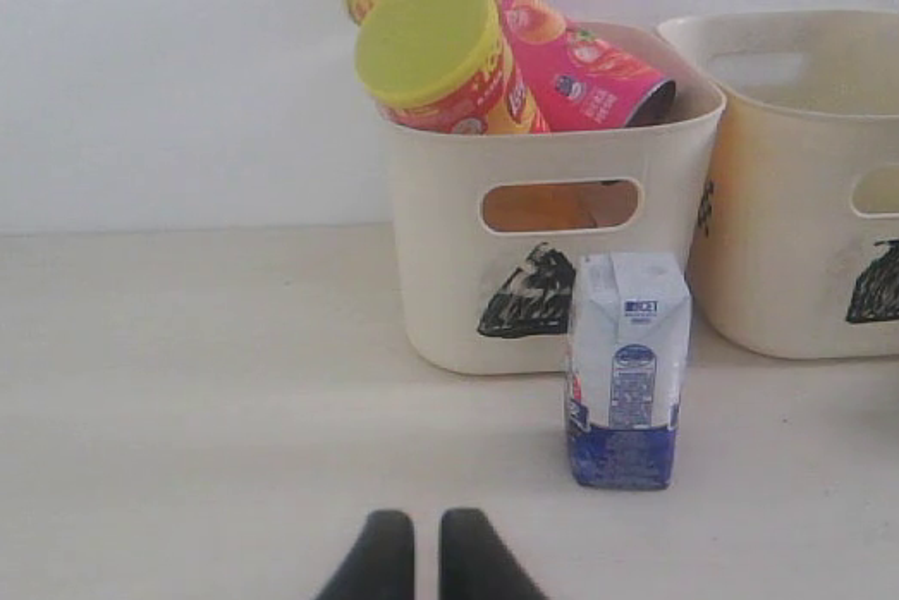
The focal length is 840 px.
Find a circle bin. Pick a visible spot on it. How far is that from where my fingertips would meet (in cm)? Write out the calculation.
Where the fingertips would meet: pixel (441, 599), depth ≈ 12.0 cm
Circle bin: pixel (485, 287), depth ≈ 44.7 cm
Forward = object depth - fingertip depth = 44.7 - 12.0 = 32.7 cm
Right of the fingertips ≈ 2.8 cm
Down from the fingertips ≈ -7.8 cm
Total distance = √(forward² + right² + down²) = √(32.7² + 2.8² + (-7.8)²) = 33.7 cm
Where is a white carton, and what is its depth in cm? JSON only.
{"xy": [629, 305], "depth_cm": 34.6}
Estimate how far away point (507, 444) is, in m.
0.44
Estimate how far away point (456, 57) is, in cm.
37.7
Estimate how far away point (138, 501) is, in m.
0.41
